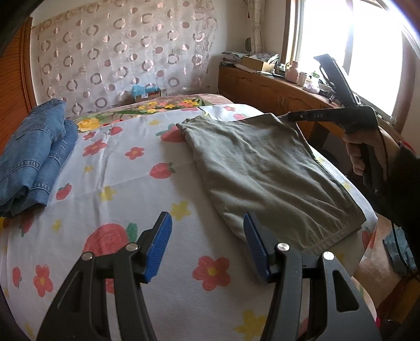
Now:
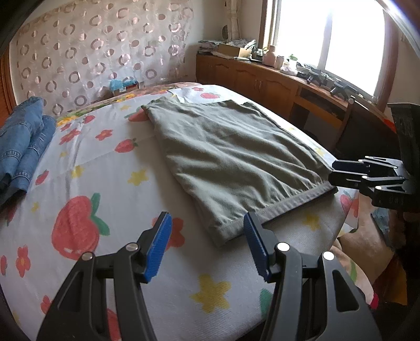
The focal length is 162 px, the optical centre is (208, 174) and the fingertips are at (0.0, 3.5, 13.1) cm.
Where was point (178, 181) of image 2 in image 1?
[225, 222]
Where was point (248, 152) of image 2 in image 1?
[288, 190]
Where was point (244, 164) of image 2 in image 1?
[287, 205]
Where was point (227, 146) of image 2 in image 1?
[269, 182]
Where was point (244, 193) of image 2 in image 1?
[287, 236]
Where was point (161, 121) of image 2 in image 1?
[201, 148]
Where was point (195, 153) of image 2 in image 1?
[240, 189]
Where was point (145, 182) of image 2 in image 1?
[188, 217]
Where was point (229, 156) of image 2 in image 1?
[272, 195]
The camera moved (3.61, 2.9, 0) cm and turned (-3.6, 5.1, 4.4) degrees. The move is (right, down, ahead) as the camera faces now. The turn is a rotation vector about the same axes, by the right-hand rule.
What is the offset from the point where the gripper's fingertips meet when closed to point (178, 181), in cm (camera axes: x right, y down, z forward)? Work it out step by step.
Same point in image 1: (225, 222)
Lens distortion: small
Without the rotation = (225, 222) rotated by (3.6, -5.1, -4.4) degrees = (214, 210)
Parallax in x = 214 − 178 = 36 px
Pixels from centre = 214 − 208 = 6 px
Depth = (focal length × move right − pixels from centre × move ahead) / parallax = (162 × 3.61 − 6 × 0) / 36 = (584.82 − 0) / 36 = 584.82 / 36 = 16.2 cm
Right of the camera = (x − centre x) × depth / focal length = (178 − 208) × 16.2 / 162 = -3.0 cm
Down from the camera = (y − centre y) × depth / focal length = (181 − 174) × 16.2 / 162 = 0.7 cm
From the fingertips = (right, down, depth) − fingertips = (-3.0, 0.7, 16.2) − (0.0, 3.5, 13.1) = (-3.0, -2.8, 3.1) cm
Between the fingers? no
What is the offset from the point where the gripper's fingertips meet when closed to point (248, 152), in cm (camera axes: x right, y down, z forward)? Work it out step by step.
Same point in image 1: (288, 190)
Lens distortion: too large to triangulate
Depth ≈ 20.4 cm
Right of the camera = (x − centre x) × depth / focal length = (248 − 208) × 20.4 / 162 = 5.0 cm
Down from the camera = (y − centre y) × depth / focal length = (152 − 174) × 20.4 / 162 = -2.8 cm
From the fingertips = (right, down, depth) − fingertips = (5.0, -2.8, 20.4) − (0.0, 3.5, 13.1) = (5.0, -6.3, 7.3) cm
Between the fingers? no
